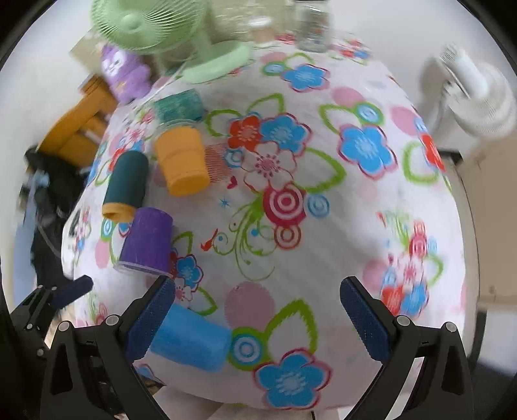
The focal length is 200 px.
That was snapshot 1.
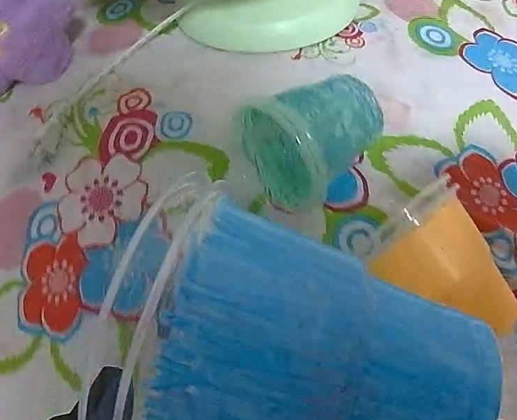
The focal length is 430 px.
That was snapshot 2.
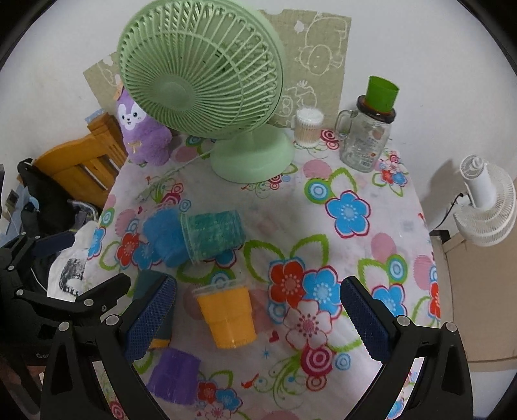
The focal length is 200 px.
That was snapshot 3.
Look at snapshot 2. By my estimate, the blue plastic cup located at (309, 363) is 7.1 cm from the camera.
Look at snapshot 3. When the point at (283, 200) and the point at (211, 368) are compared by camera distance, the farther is the point at (283, 200).
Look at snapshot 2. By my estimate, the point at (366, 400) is 7.1 cm from the camera.
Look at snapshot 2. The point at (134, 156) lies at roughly 30.8 cm from the camera.
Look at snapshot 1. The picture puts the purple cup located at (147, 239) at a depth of 19.5 cm.
